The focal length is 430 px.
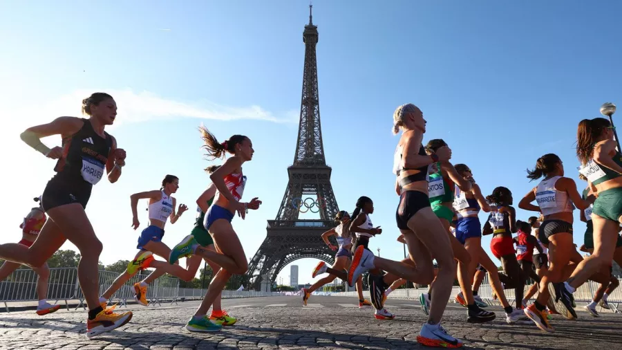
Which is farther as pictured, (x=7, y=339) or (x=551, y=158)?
(x=551, y=158)

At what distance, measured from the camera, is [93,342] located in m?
3.22

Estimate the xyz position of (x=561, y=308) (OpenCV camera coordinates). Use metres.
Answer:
(2.76, 1.48, 4.70)

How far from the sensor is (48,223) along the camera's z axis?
11.8ft

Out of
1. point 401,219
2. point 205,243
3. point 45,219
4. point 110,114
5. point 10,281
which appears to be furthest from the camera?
point 10,281

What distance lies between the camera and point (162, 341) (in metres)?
3.35

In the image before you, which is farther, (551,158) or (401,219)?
(551,158)

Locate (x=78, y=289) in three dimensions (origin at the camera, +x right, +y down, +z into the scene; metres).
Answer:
(-6.08, 2.99, 11.12)

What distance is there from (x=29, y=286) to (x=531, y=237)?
11.7 metres

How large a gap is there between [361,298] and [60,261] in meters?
63.4

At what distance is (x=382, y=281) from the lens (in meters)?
5.27

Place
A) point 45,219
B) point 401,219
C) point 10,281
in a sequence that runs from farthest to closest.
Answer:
point 10,281 → point 45,219 → point 401,219

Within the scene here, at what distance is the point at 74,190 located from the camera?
355cm

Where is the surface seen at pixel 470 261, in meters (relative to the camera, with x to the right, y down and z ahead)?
(1.74, 0.95, 4.64)

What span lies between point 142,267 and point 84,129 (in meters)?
1.94

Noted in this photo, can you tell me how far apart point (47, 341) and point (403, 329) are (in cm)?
321

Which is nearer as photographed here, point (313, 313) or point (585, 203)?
point (585, 203)

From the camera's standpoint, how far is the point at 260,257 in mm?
46000

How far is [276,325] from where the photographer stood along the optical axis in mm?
4941

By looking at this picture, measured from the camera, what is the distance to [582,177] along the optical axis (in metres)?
5.34

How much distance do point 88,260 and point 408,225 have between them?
8.49 ft

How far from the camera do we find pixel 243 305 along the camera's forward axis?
466 inches

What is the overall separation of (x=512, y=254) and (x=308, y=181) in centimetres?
4676
